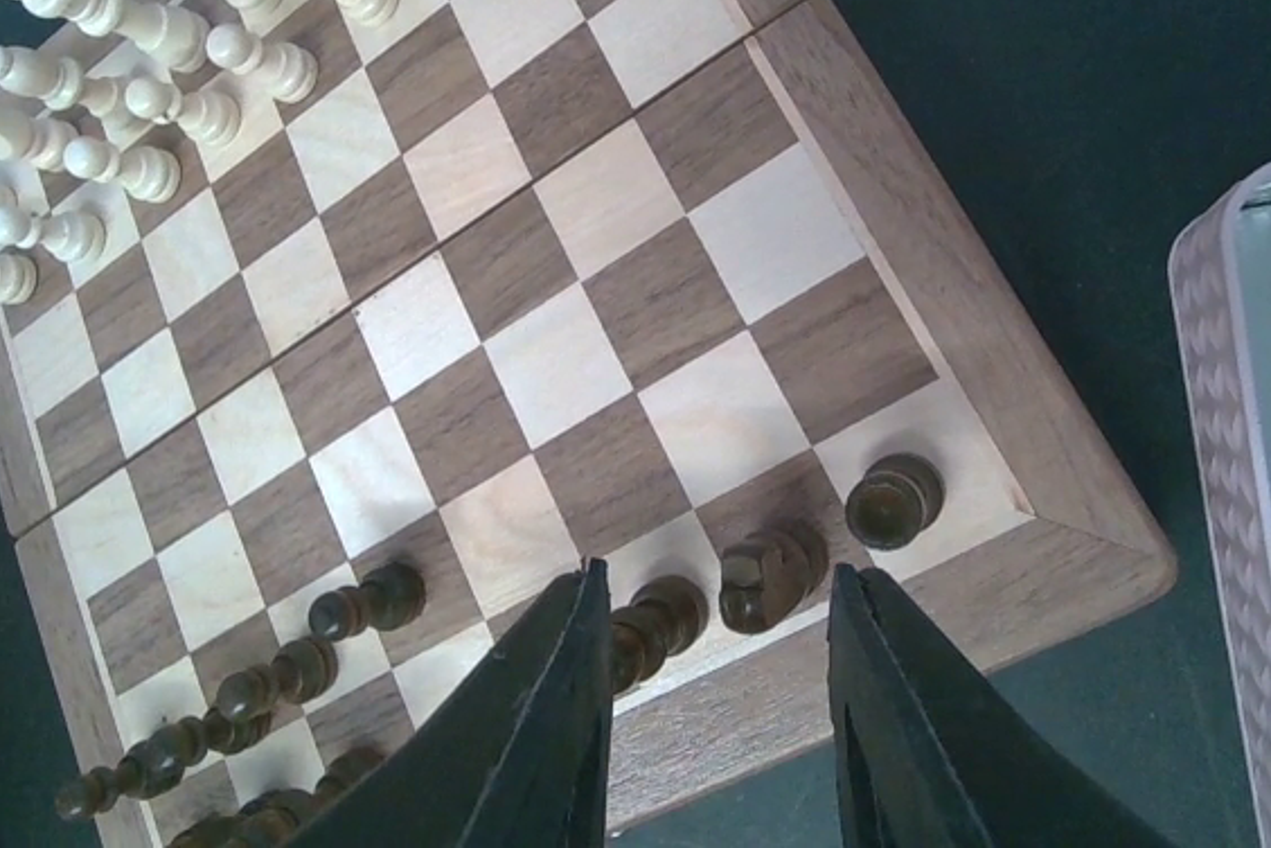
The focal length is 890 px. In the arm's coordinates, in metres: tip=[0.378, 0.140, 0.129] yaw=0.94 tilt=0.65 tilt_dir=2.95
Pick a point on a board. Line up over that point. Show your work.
Board: pixel (605, 267)
Going straight down, the gripper lands at: (858, 519)
Gap right in the image ≈ -0.058 m
Gap up in the image ≈ 0.058 m
Image right, in the arm's axes = (cos(yaw), sin(yaw)) = (cos(0.94), sin(0.94)) = (0.590, 0.808)
Image up, in the arm's axes = (-sin(yaw), cos(yaw)) = (-0.808, 0.590)
Move = gap right * image right + gap up * image up = -0.058 * (0.590, 0.808) + 0.058 * (-0.808, 0.590) = (-0.081, -0.013) m
Target = tip + move = (0.378, 0.140) + (-0.081, -0.013) = (0.297, 0.127) m
Length of the move = sqrt((-0.081)^2 + (-0.013)^2) = 0.082 m
Lined up to begin with (within 0.02 m)? 0.082 >= 0.02, so no
